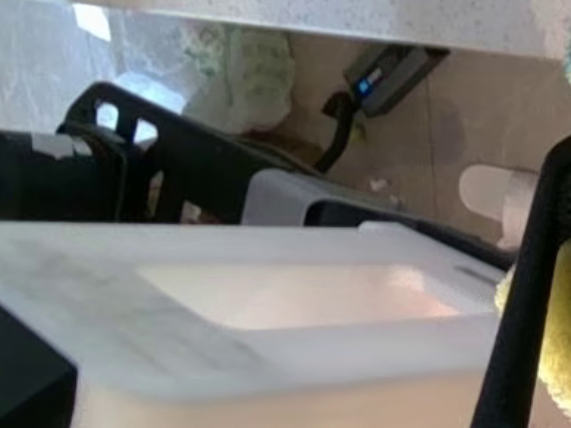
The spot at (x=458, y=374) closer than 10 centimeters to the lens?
No.
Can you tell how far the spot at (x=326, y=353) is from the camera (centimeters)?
30.0 centimeters.
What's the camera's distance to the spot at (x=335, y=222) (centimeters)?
53.3 centimeters.
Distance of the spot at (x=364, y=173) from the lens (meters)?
1.997 meters.
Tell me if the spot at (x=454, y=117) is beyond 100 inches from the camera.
No.
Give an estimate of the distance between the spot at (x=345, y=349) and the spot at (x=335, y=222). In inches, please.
8.9 inches.
